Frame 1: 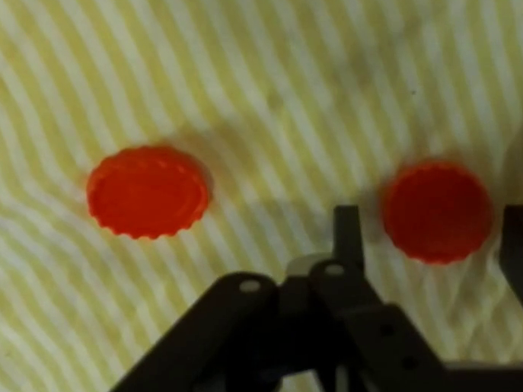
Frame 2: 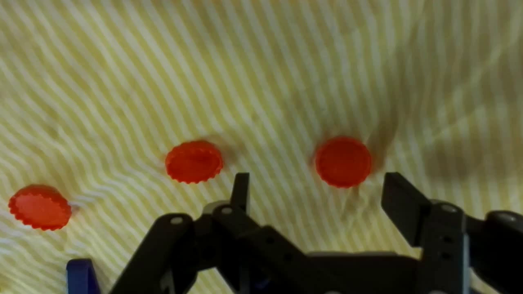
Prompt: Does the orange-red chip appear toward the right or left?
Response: Right

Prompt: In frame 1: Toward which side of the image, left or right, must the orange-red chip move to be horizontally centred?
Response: Right

